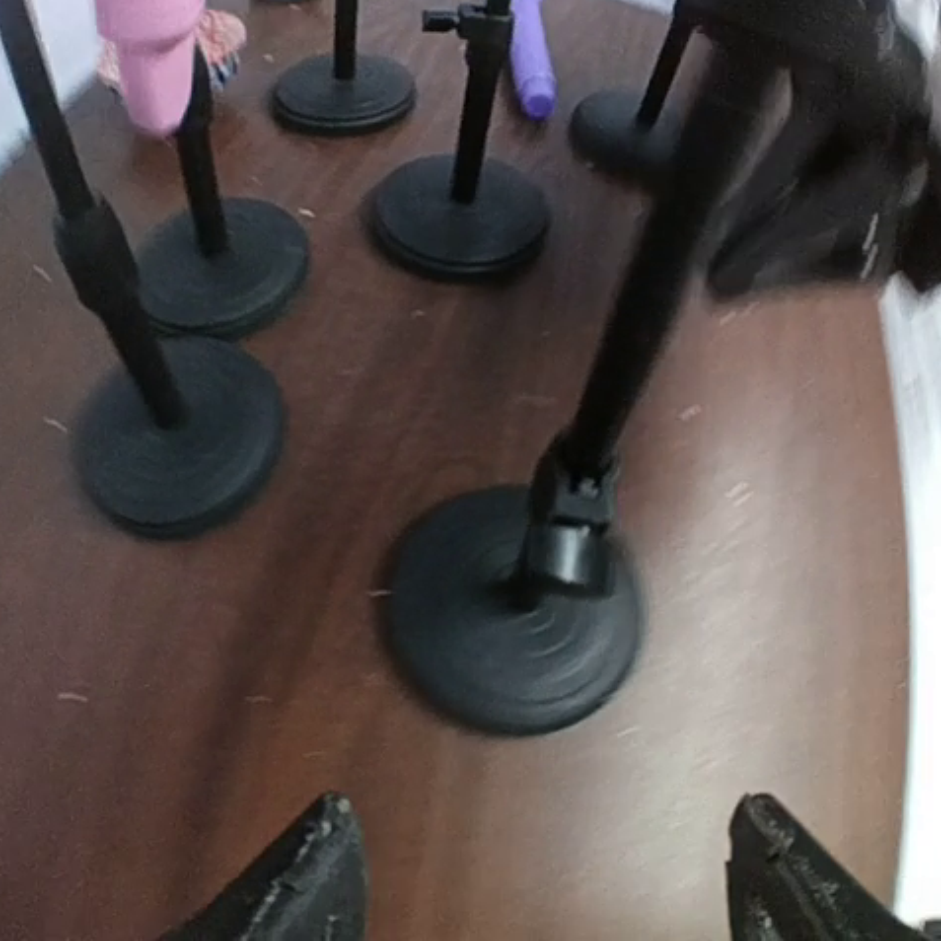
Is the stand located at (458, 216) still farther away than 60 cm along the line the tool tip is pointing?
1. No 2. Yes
1
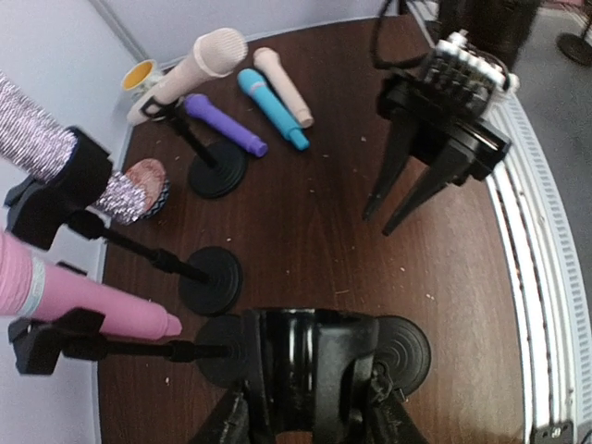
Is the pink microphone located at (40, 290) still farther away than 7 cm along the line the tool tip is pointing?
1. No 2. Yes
1
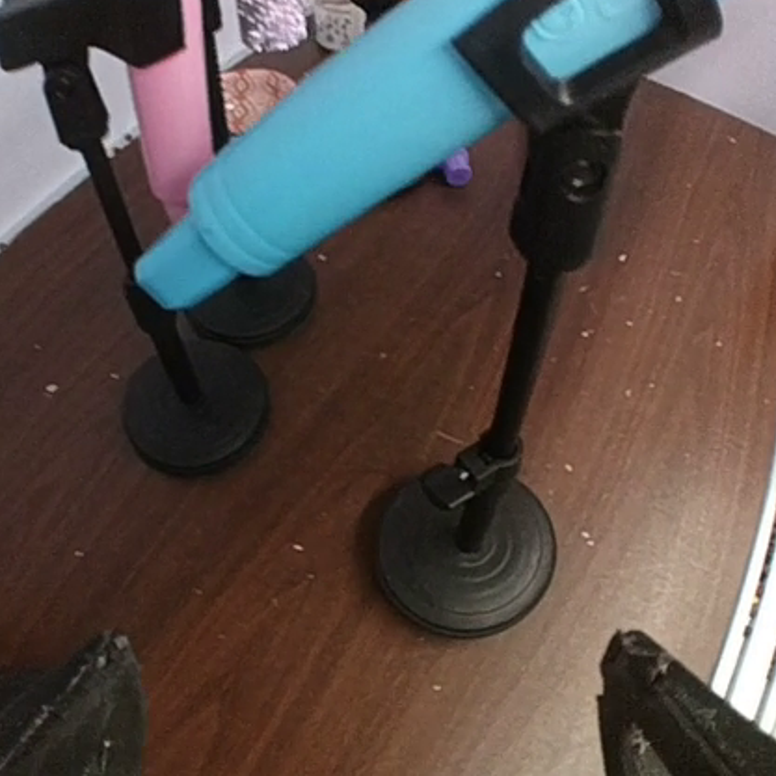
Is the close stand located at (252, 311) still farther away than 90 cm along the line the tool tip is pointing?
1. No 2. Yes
1
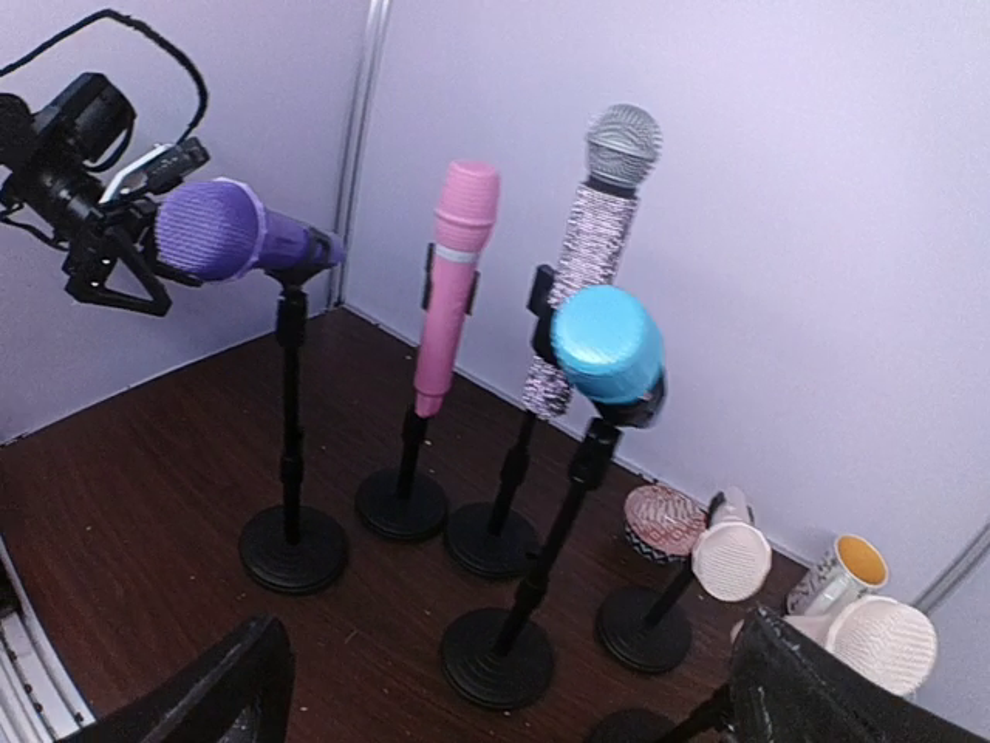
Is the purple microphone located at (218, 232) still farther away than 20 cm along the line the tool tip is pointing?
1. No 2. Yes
1
